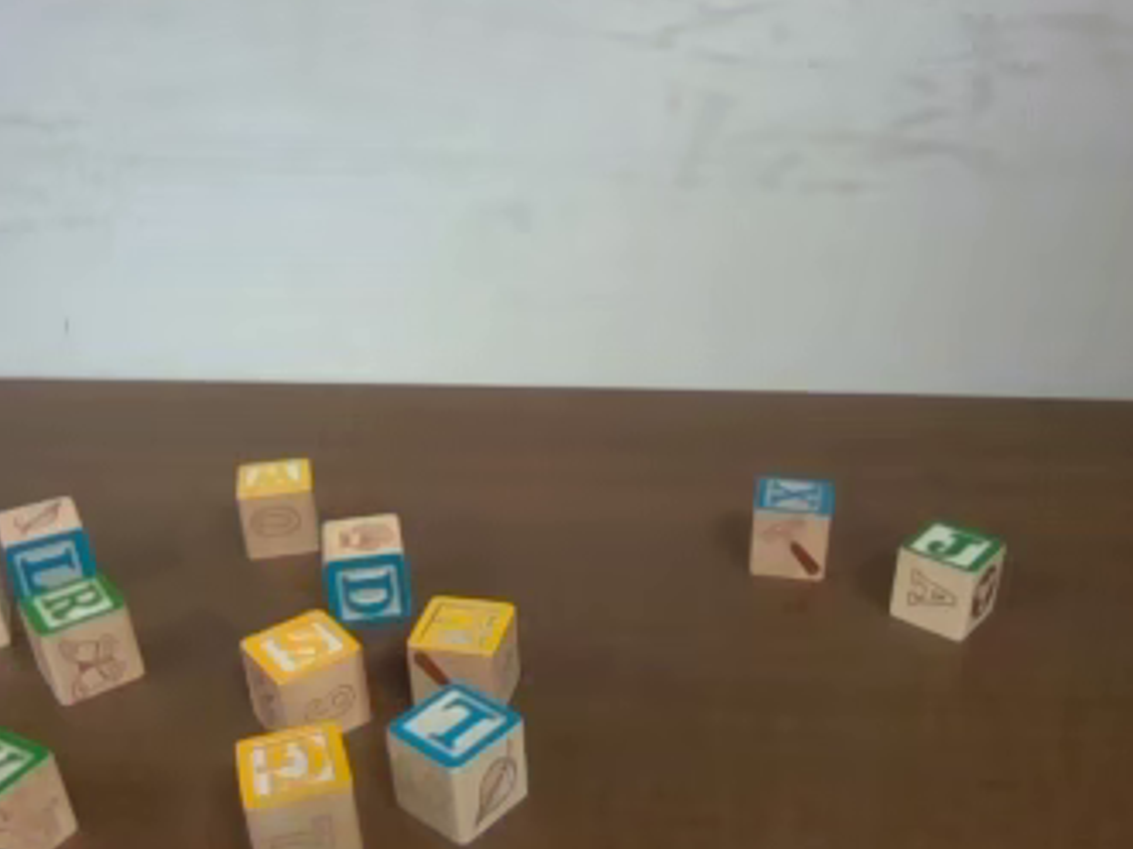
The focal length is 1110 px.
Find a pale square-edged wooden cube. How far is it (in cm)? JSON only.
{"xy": [296, 775], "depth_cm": 31.5}
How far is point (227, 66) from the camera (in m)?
0.56
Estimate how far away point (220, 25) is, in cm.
55.0
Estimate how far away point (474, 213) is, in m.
0.59
